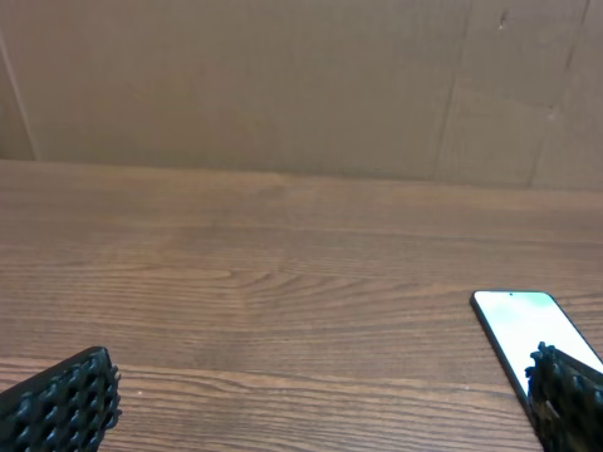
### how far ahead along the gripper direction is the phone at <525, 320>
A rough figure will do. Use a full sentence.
The remaining forward travel before the fingers are even with the phone at <525, 320> is 0.21 m.

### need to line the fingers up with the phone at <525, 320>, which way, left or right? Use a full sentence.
The phone at <525, 320> lies to the gripper's right.

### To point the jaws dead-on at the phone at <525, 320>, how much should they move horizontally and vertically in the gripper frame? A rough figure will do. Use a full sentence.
Aligning the claw with the phone at <525, 320> in the gripper's own frame takes 0.18 m to the right and 0.15 m down.

